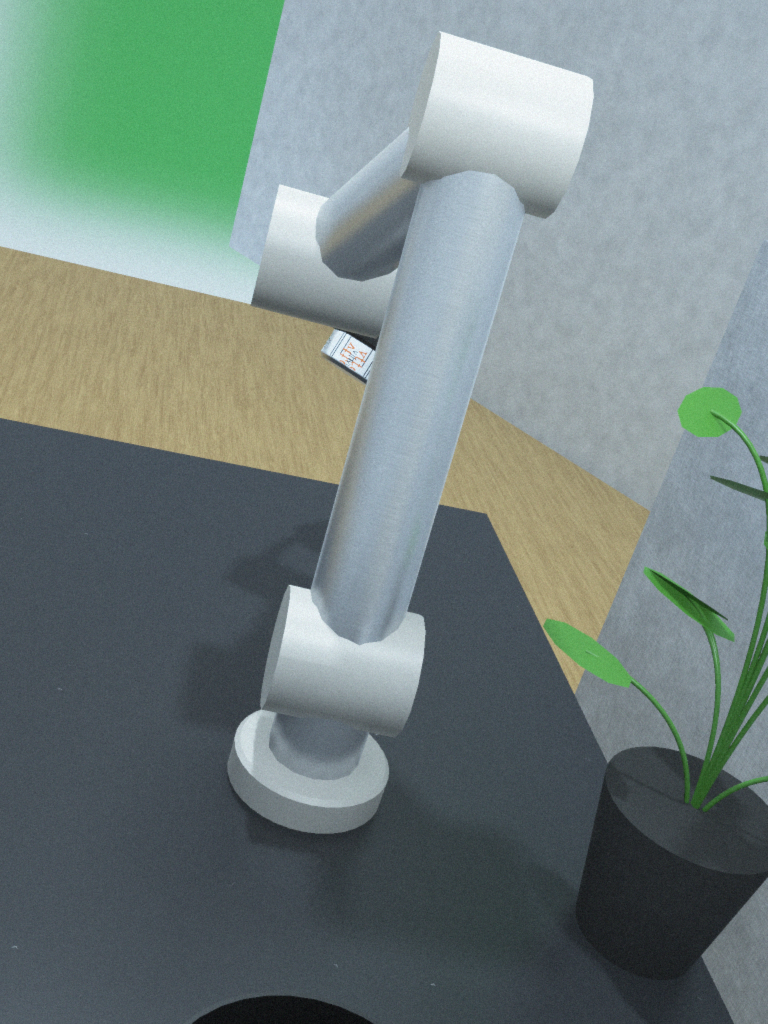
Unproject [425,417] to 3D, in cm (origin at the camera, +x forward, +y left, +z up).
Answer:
(85.5, -3.0, 6.9)

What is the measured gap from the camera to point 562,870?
990 mm

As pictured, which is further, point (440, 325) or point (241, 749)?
point (241, 749)

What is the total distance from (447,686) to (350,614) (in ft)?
1.09

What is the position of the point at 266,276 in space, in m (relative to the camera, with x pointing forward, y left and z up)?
(0.942, 0.094, 0.188)

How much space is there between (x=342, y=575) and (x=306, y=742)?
145 mm

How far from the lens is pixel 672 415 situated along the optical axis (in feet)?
12.98

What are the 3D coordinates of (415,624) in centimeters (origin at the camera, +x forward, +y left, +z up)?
(93.2, -2.5, -8.9)

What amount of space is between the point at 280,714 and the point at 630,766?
0.920 ft

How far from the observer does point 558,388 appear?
14.123ft

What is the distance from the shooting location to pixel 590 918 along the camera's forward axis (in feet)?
3.00

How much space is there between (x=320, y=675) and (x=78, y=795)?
0.688 ft

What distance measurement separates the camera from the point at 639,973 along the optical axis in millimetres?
901

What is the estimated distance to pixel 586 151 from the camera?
413.0 cm

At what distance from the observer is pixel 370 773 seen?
977 mm

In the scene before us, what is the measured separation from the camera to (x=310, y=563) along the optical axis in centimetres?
135.7

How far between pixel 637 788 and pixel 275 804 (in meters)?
0.28

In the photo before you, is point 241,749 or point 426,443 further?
point 241,749

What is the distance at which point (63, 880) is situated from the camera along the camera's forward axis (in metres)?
0.83

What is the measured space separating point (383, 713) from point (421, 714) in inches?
9.26
